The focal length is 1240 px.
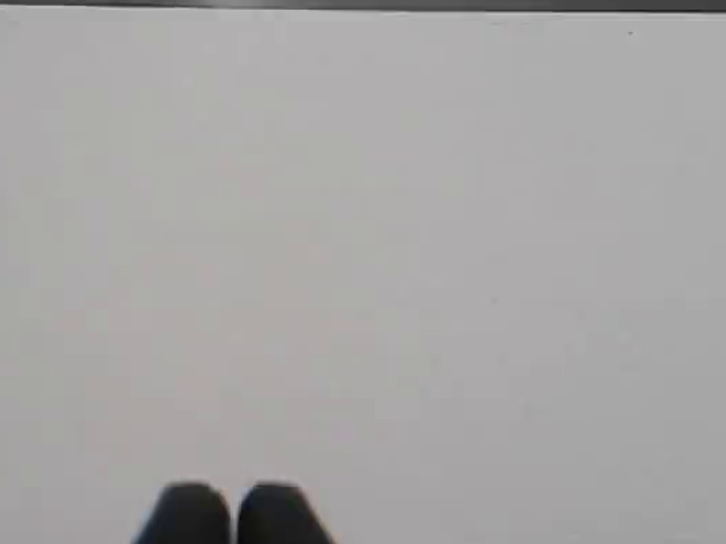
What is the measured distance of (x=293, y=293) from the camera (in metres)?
0.465

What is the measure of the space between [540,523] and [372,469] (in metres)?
0.053

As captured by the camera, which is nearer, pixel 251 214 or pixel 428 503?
pixel 428 503

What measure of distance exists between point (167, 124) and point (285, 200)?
0.271ft

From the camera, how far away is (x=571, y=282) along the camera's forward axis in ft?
1.627

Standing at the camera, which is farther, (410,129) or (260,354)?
(410,129)

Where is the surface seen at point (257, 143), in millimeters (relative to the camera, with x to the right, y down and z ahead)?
(-48, -58, 563)

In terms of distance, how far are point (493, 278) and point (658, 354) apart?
68 mm

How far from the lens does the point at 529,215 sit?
21.12 inches

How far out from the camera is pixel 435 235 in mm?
514

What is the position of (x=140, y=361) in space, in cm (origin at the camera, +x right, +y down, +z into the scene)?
(-7.6, 3.1, 41.9)

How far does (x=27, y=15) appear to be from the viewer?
655 mm

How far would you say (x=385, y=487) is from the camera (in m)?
0.383

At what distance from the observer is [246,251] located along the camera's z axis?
0.486 meters

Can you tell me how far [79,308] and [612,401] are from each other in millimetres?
189

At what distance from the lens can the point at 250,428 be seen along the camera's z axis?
0.398m

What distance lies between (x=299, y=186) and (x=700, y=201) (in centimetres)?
17.5

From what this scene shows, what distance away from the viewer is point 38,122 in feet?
1.818

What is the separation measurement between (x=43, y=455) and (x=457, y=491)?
12.8cm

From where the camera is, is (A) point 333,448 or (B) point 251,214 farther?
(B) point 251,214

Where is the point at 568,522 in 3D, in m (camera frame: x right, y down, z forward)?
(0.061, 0.075, 0.381)
